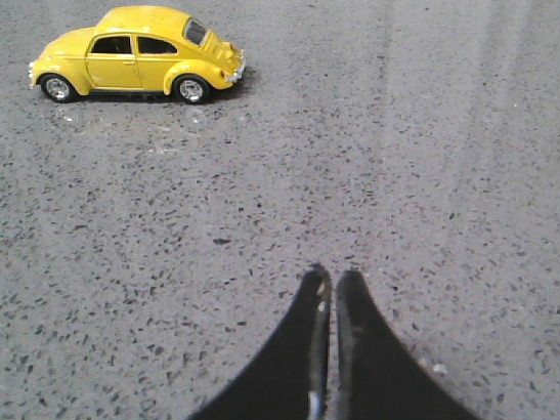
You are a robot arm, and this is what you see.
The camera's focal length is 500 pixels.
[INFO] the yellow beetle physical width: 1.8 inches
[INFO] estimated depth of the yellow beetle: 10.1 inches
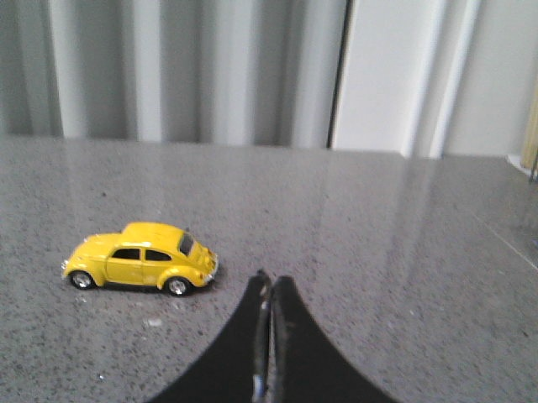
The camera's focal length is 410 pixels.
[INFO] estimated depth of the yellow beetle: 11.7 inches
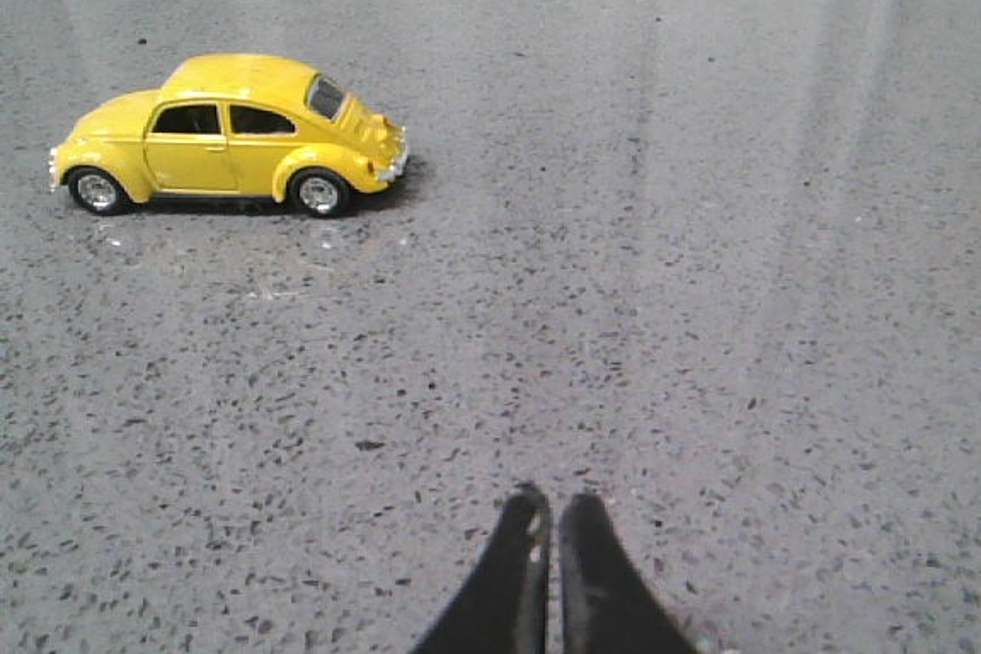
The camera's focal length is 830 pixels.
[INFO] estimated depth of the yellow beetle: 10.1 inches
